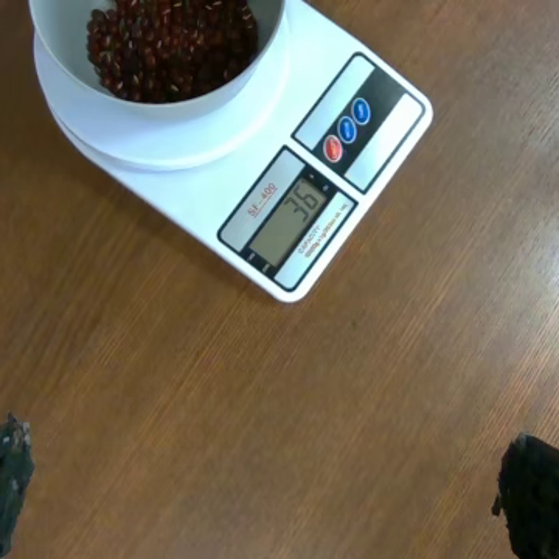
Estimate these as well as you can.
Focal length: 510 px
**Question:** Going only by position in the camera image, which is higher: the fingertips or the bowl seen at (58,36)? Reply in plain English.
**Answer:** In the camera image, the bowl seen at (58,36) appears higher than the fingertips.

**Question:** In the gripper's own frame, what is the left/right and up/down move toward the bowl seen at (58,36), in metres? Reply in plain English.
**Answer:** The gripper should go 0.106 m left and 0.072 m up.

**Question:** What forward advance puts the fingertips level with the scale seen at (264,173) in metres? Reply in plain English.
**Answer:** It's 0.219 m.

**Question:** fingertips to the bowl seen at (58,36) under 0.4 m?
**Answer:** yes

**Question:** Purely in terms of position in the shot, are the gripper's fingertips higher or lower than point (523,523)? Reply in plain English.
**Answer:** The gripper's fingertips are higher in the shot.

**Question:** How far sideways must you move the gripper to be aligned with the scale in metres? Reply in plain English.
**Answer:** Should be 0.005 m left.

